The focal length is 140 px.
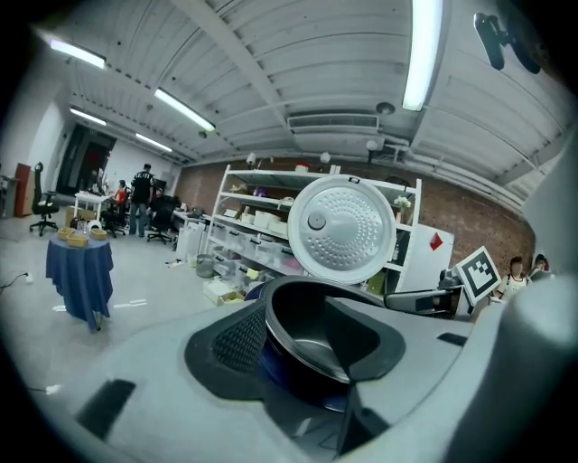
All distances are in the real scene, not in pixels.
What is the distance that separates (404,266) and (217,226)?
263.9 cm

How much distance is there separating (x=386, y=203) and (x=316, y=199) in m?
0.173

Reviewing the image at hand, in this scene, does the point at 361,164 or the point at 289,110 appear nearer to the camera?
the point at 289,110

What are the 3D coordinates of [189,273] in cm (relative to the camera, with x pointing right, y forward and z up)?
(-163.1, 176.5, -66.1)

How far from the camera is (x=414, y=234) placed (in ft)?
3.566

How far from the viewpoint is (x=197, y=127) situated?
2.220m

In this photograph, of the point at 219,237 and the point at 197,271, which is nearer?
the point at 197,271

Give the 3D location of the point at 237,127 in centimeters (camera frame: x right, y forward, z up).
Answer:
(-112.2, 223.2, 207.3)

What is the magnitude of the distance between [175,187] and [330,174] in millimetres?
5983

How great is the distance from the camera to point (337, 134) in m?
1.566

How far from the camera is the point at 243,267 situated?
1.677m

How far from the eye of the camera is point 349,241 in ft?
1.012

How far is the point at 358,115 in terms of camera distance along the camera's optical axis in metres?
1.228

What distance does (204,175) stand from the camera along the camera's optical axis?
3528 mm

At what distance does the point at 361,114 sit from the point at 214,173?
12.152ft

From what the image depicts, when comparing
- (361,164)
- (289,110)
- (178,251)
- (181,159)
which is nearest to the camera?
(289,110)

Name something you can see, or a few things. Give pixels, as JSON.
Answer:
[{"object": "pot", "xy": [316, 317]}]

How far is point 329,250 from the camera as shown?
0.310m
